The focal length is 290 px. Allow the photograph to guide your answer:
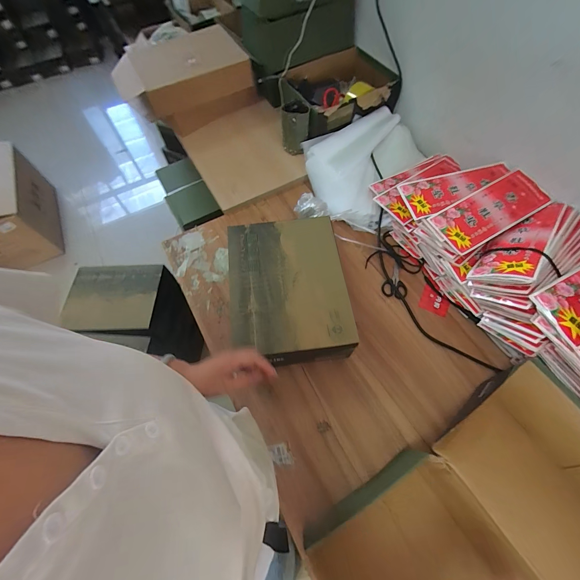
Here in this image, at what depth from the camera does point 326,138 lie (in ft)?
3.111

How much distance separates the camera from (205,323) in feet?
2.412

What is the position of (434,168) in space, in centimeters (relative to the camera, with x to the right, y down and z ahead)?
(43.6, -36.5, 87.4)

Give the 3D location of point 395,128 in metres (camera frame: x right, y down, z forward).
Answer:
(0.339, -0.518, 0.928)

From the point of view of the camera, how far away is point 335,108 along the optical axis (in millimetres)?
894

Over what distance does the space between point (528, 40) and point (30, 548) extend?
3.846 ft

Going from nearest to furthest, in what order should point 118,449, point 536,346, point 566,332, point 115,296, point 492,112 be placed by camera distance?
point 118,449 → point 566,332 → point 536,346 → point 492,112 → point 115,296

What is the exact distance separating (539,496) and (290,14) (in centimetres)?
130.2

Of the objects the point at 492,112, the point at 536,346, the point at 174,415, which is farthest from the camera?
the point at 492,112

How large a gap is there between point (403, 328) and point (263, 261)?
38.7 cm

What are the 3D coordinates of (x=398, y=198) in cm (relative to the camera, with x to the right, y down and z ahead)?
(31.3, -26.3, 83.3)

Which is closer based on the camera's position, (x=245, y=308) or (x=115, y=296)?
(x=245, y=308)

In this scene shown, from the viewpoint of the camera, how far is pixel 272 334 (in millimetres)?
578

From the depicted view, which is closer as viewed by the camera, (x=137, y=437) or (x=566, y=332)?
(x=137, y=437)

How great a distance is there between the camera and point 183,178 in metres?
1.098

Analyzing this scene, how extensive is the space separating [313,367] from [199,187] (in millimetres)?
822

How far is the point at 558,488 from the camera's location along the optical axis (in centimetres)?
53.4

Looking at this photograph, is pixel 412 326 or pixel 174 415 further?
pixel 412 326

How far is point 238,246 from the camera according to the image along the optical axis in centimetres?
67.7

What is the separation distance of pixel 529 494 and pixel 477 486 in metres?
0.117

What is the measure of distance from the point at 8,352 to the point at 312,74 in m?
1.220

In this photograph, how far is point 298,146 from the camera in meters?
0.957

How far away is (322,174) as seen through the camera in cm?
90.8
